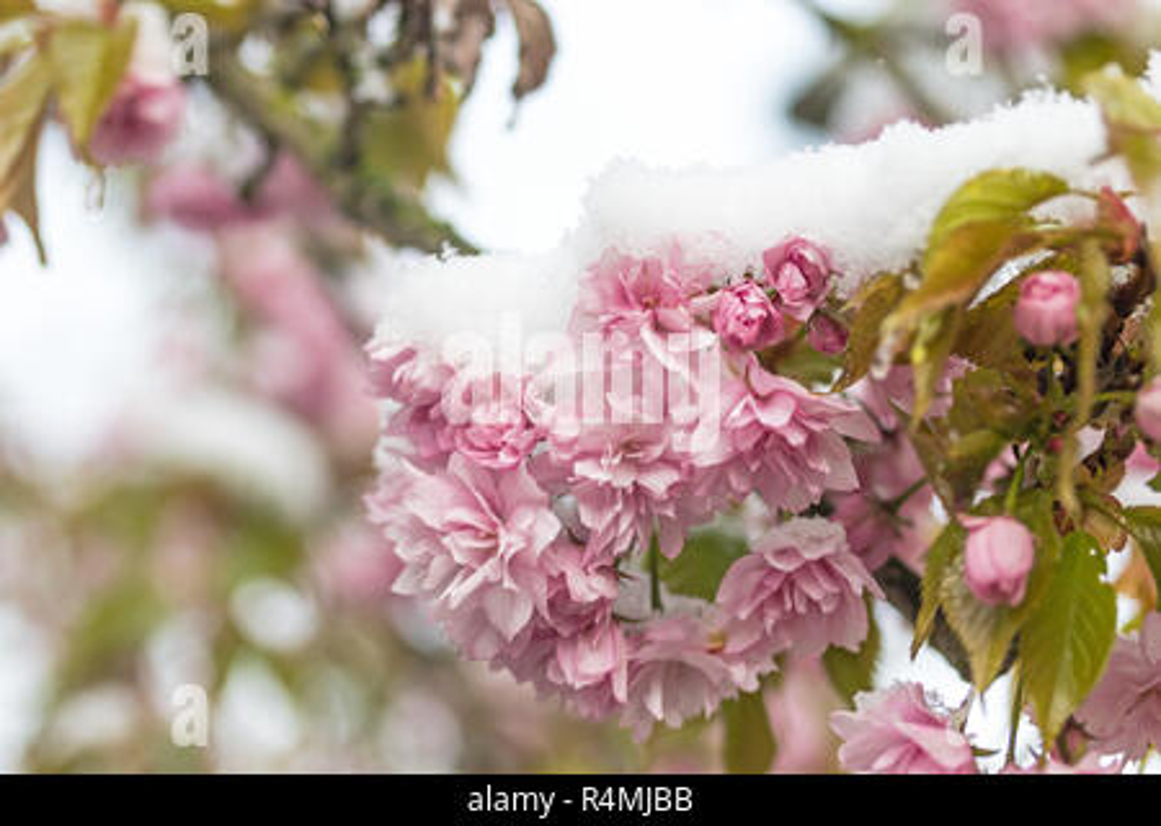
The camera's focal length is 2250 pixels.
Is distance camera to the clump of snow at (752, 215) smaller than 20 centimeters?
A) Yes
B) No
B
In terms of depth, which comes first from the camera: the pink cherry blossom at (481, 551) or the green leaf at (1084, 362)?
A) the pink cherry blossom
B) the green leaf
B
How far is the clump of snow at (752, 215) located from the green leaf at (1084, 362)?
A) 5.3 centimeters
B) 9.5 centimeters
B
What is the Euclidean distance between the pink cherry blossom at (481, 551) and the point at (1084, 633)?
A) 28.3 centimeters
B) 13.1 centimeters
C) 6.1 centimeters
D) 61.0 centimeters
B
